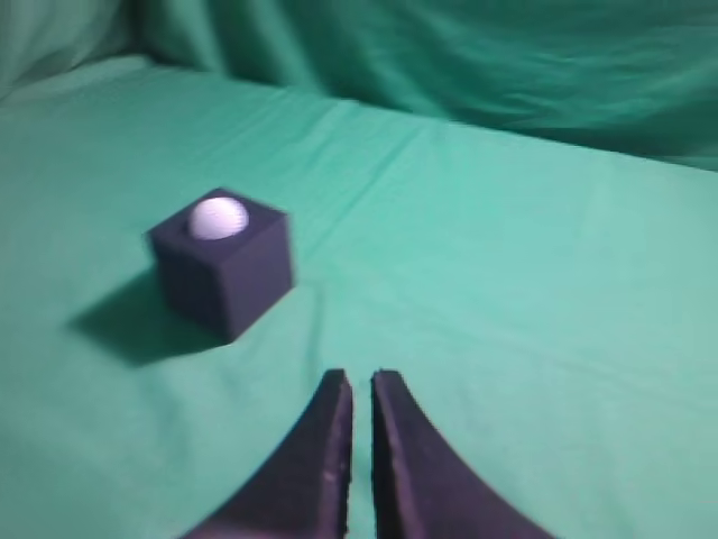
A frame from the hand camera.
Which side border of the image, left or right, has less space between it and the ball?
left
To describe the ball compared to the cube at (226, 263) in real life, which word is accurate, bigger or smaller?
smaller
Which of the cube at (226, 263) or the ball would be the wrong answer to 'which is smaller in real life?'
the cube
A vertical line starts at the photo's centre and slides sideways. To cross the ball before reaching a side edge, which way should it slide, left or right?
left
